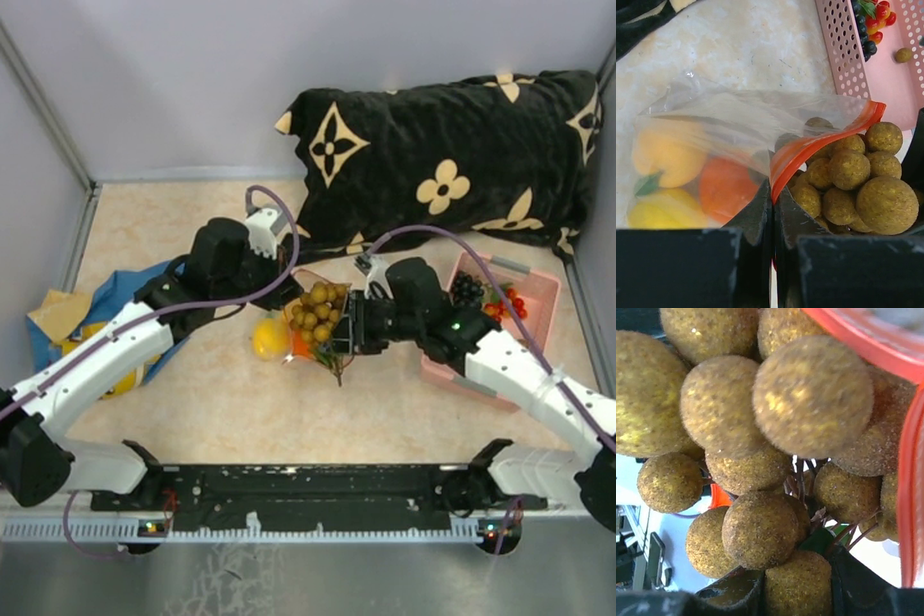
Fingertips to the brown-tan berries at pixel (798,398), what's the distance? 9.4 cm
